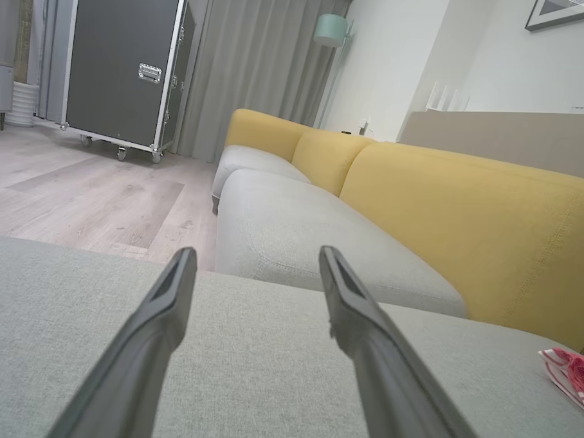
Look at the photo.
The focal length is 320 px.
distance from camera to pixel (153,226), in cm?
approximately 141.0 cm

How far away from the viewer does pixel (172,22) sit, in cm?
approximately 216.5 cm

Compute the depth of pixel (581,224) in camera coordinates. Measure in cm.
approximately 70.4 cm

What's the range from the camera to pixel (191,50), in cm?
approximately 322.8 cm

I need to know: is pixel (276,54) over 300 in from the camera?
no

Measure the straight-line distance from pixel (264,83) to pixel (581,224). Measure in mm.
approximately 3306 mm

